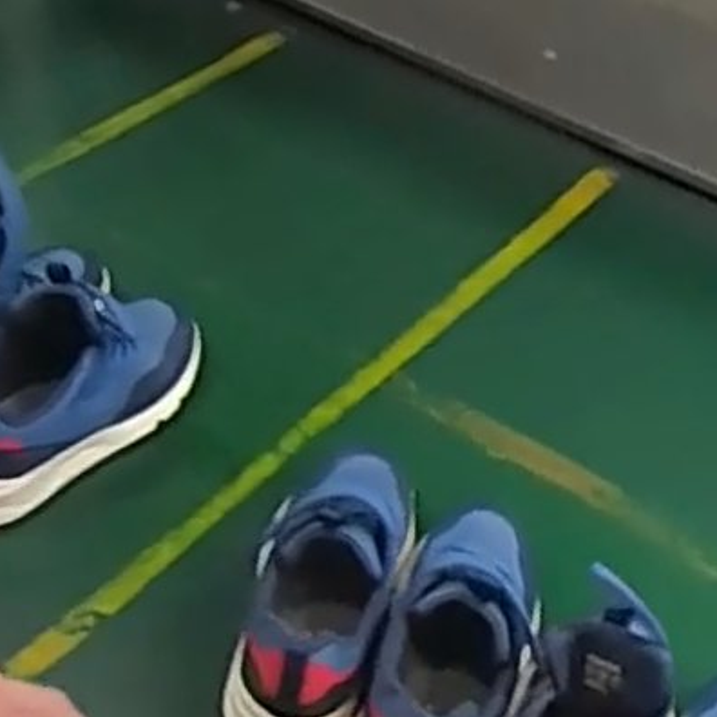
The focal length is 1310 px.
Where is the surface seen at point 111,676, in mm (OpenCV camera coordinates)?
(-141, 181, 736)

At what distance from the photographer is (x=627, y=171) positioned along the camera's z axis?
3.781 feet

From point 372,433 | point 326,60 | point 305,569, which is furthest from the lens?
point 326,60

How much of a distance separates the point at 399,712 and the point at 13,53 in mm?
801

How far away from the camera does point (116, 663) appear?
740 mm

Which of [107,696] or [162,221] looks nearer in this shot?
[107,696]

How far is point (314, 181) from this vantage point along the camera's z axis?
109.8 cm

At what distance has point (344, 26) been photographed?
1.263m

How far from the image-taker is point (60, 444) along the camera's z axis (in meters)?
0.793

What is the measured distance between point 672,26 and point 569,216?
25.0cm

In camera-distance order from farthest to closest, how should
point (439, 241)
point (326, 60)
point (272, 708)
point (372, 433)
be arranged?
1. point (326, 60)
2. point (439, 241)
3. point (372, 433)
4. point (272, 708)

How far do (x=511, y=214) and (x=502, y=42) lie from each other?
249 millimetres

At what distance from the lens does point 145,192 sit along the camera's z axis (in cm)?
108.0

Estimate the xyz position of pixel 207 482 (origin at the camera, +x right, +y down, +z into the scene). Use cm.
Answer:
(-9.9, 8.1, 85.1)

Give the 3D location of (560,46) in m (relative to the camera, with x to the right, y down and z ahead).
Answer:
(0.191, -0.295, 1.260)

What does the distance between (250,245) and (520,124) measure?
0.962 feet

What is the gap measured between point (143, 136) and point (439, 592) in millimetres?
583

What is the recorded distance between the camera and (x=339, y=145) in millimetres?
1139

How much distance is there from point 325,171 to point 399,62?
0.604ft

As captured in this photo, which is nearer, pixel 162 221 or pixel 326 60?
pixel 162 221

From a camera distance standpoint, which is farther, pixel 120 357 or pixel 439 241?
pixel 439 241

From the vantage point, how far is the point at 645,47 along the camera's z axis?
122.9 cm

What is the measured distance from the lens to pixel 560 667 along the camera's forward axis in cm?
65.7
